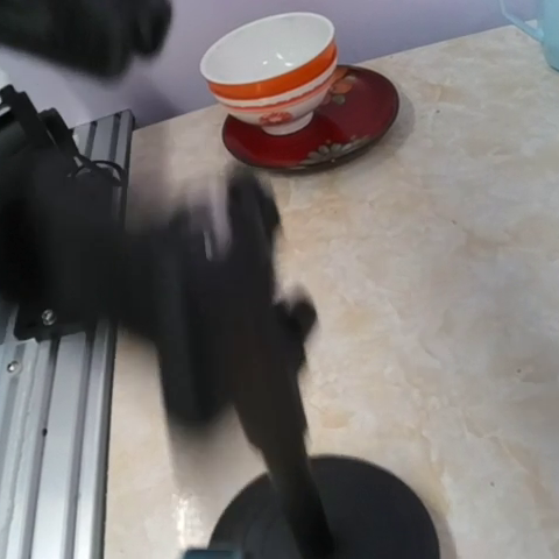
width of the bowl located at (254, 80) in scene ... 10.6 cm
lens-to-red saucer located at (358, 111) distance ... 50.7 cm
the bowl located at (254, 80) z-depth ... 44.5 cm
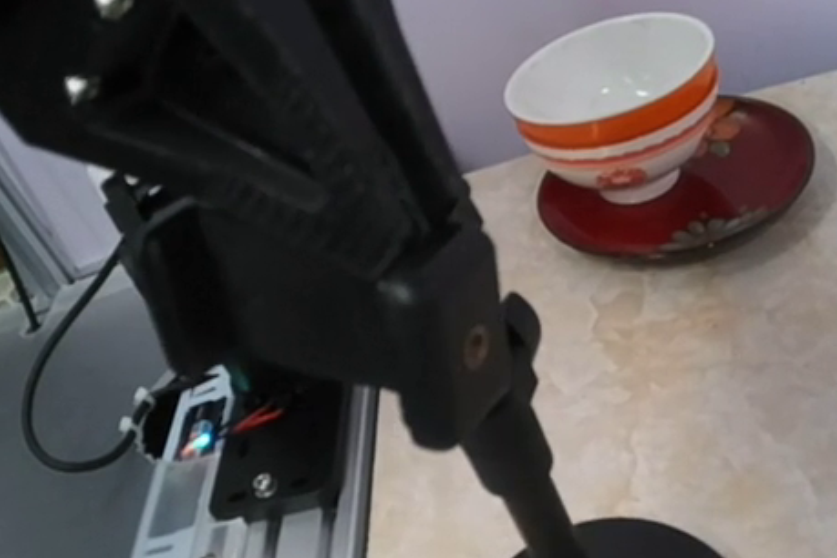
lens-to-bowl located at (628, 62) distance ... 51.6 cm
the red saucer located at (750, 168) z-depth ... 50.6 cm
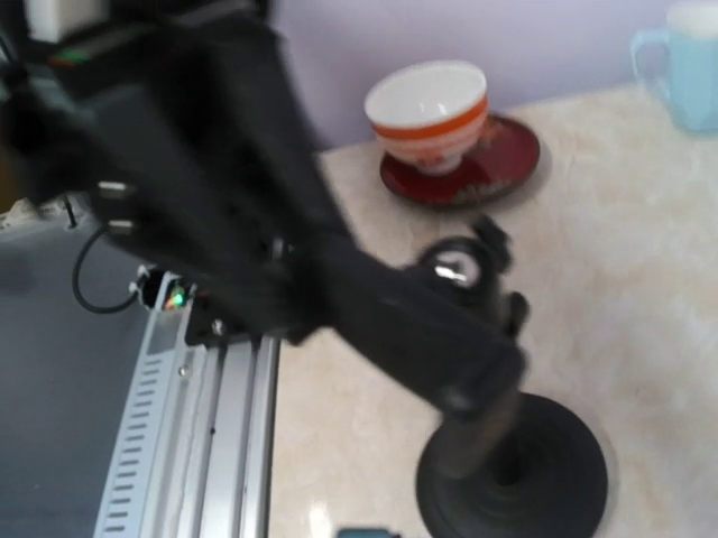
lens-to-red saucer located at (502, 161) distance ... 54.9 cm
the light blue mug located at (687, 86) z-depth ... 47.9 cm
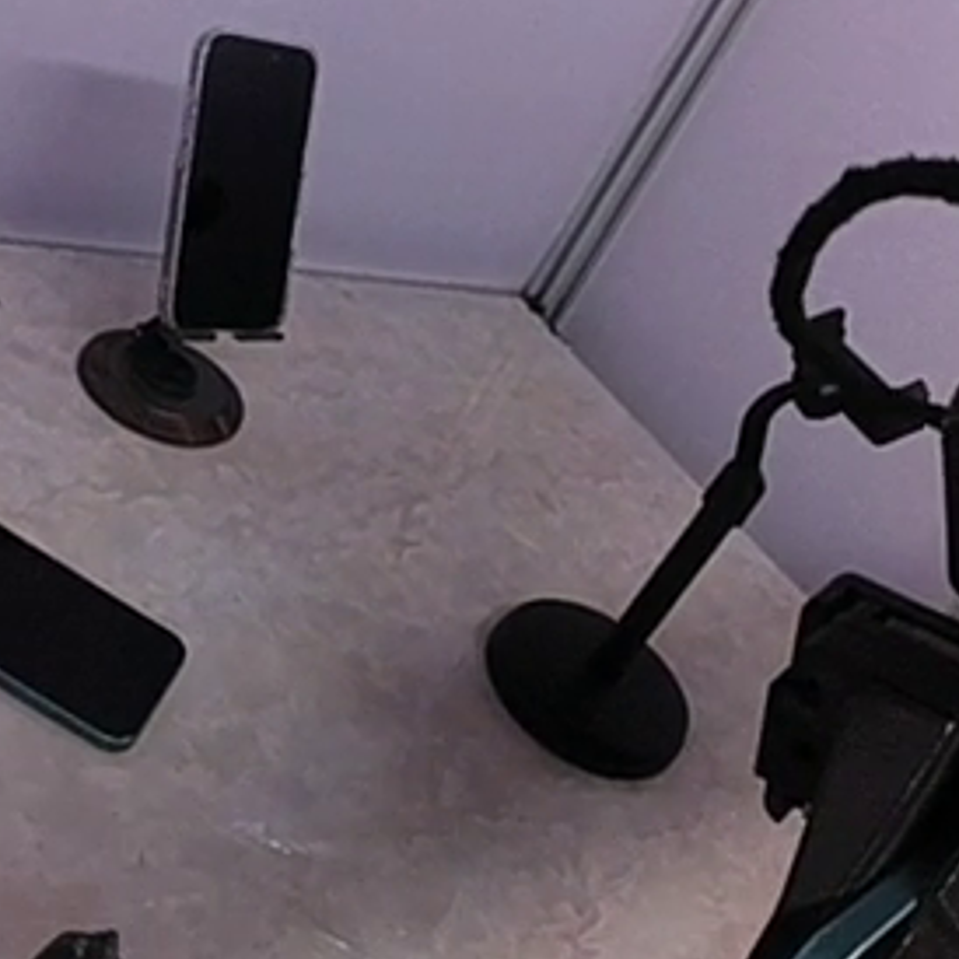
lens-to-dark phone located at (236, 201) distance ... 59.3 cm
